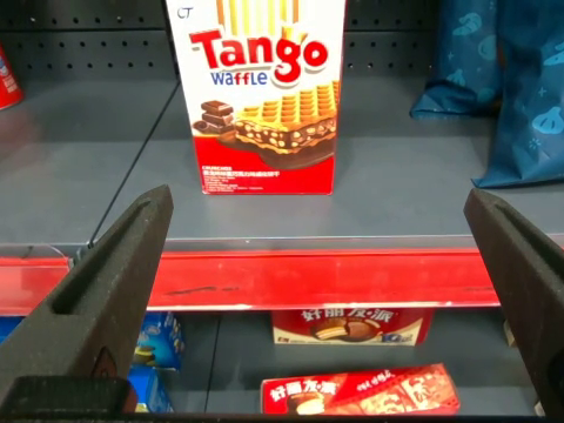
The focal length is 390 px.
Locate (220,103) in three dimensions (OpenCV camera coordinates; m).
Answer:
(-0.042, -0.073, 0.263)

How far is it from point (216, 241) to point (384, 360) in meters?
0.482

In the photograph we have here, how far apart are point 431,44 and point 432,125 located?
15.1cm

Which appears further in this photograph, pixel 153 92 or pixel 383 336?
pixel 383 336

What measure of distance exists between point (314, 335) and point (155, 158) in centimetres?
44.2

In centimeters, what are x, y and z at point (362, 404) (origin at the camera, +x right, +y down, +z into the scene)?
(10.2, 24.5, 48.0)

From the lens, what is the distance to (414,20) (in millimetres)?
456

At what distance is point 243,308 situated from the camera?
0.894 ft

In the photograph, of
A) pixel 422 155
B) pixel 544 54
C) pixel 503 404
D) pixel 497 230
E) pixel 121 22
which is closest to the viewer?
pixel 497 230

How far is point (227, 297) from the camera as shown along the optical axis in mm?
269

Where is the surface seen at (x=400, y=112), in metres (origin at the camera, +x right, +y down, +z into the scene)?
(0.129, -0.108, 0.414)

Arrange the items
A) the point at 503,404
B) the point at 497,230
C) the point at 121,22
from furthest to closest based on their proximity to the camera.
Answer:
the point at 503,404 → the point at 121,22 → the point at 497,230

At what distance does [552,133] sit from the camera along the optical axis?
0.267m

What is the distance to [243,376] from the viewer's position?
62.7cm

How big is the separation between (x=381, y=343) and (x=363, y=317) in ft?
0.255

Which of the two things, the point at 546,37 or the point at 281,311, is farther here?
the point at 281,311

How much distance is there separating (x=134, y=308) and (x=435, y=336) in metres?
0.665

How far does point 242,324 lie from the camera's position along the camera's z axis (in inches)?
27.22

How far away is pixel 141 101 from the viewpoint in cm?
44.4

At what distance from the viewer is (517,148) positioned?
283 millimetres

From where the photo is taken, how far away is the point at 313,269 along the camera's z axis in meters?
0.260

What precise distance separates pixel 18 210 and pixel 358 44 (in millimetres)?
402
